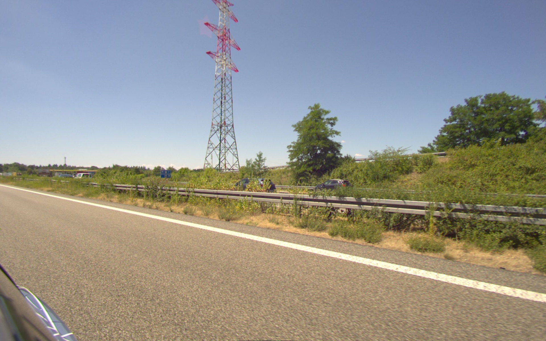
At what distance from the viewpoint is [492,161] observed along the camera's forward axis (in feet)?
90.4

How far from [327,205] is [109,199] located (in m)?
14.1

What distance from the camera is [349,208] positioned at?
764 centimetres

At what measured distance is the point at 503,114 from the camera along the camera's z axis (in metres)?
39.7

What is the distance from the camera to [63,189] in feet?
82.9

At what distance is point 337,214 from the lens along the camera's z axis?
8.05m

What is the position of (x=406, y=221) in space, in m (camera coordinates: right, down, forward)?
(3.35, 1.23, 6.91)

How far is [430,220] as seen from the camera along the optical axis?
647 centimetres

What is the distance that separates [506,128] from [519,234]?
1567 inches

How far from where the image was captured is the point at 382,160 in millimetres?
33496

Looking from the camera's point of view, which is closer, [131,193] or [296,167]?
[131,193]

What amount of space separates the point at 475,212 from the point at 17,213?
1552cm

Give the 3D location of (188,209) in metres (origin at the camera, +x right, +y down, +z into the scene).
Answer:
(-3.29, 1.61, 11.66)

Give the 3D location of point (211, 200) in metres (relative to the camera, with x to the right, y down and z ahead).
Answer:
(-2.38, 1.25, 11.88)

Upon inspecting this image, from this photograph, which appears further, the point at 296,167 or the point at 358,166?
the point at 296,167

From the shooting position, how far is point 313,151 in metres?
38.9

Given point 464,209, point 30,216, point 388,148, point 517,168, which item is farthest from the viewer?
point 388,148

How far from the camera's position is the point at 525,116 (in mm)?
35027

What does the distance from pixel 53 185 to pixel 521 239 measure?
36585mm

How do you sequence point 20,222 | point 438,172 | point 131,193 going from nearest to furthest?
point 20,222, point 131,193, point 438,172

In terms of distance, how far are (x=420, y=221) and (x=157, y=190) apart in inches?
488

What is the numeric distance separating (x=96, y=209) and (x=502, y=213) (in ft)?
45.4

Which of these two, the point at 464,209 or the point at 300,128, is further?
the point at 300,128
